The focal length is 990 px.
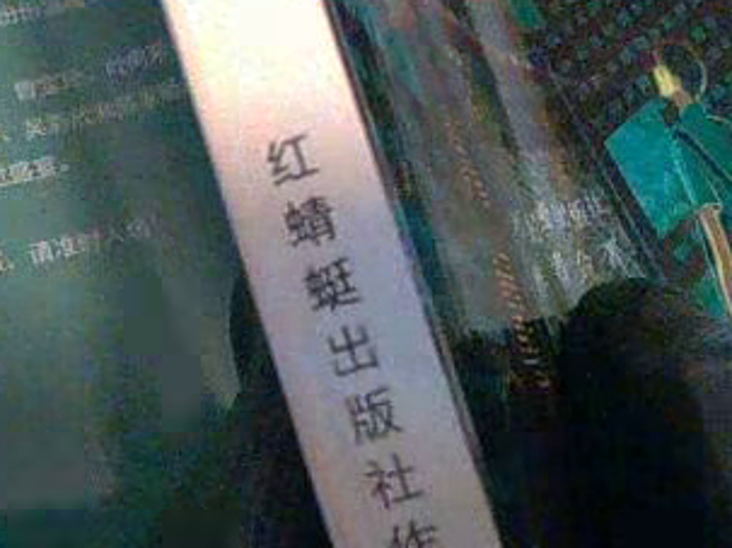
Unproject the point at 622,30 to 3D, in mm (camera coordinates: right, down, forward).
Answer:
(35, -33, 131)

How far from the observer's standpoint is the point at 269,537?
2.44 inches

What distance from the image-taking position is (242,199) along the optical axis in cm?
6.4

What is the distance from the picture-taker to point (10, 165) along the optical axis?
11.5 cm

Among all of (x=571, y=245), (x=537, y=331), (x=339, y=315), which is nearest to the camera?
(x=339, y=315)

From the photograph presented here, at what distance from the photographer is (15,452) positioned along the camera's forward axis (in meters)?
0.11

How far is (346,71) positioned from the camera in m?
0.07

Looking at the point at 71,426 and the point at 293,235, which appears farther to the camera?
the point at 71,426

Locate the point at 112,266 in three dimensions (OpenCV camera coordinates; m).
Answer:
(-0.029, -0.001, 0.115)

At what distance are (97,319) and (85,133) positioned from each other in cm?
2.3

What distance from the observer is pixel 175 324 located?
11.4 cm

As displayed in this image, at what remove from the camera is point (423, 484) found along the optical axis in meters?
0.06

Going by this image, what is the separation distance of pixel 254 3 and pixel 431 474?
0.106 ft

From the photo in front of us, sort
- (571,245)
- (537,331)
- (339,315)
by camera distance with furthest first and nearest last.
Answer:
1. (571,245)
2. (537,331)
3. (339,315)

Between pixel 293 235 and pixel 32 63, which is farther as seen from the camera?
pixel 32 63

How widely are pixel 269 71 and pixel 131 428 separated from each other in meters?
0.06

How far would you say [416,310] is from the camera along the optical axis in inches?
2.46

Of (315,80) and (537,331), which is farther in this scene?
(537,331)

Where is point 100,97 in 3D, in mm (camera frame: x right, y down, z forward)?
(-32, -21, 119)

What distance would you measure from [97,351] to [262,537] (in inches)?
2.22

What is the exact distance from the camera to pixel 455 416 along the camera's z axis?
6.2 cm

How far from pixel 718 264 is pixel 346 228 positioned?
8.2 centimetres

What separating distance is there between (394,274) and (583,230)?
6.1 cm
